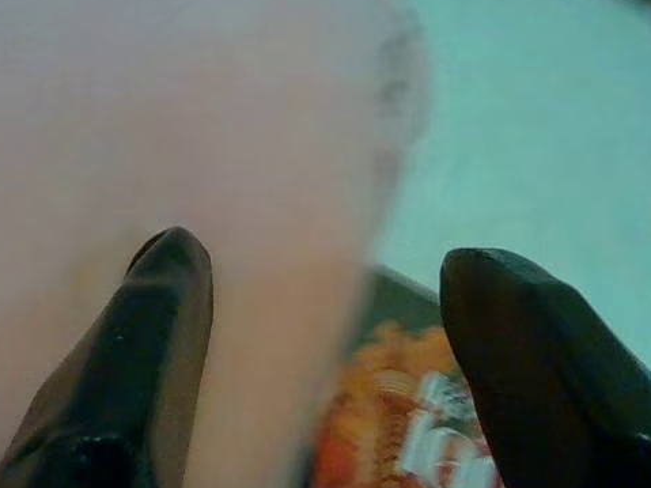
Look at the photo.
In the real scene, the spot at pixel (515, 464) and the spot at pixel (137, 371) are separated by 2.0 inches, point to point.
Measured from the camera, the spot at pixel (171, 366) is 2.6 inches away.
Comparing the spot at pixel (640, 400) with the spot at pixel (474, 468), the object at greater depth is the spot at pixel (474, 468).
